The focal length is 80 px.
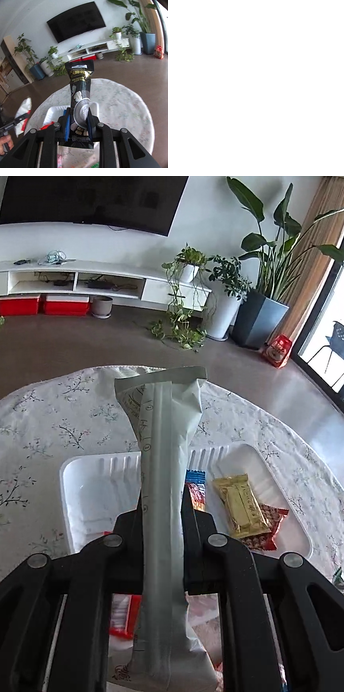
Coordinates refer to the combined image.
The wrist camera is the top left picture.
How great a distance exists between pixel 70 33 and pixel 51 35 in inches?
21.61

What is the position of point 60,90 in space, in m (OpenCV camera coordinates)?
(-0.170, 0.048, 0.548)

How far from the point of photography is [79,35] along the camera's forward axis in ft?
5.751

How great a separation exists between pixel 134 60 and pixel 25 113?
184.0cm

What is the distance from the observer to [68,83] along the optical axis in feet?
5.080

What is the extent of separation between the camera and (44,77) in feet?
7.741

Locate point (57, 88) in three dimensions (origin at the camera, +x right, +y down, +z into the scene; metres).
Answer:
(-0.539, 0.088, 1.565)

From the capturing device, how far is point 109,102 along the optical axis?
1.104 ft

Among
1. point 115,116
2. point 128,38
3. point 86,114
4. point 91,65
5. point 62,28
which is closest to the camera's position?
point 86,114

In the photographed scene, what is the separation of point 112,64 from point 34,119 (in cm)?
158.3

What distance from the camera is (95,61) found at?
187.8 cm

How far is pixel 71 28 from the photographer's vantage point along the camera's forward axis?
1607 millimetres

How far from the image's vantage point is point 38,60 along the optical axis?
2127 mm

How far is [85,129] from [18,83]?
3.962m

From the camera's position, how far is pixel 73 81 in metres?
0.121

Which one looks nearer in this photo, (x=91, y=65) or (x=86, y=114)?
(x=86, y=114)

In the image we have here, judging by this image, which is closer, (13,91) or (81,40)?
(81,40)

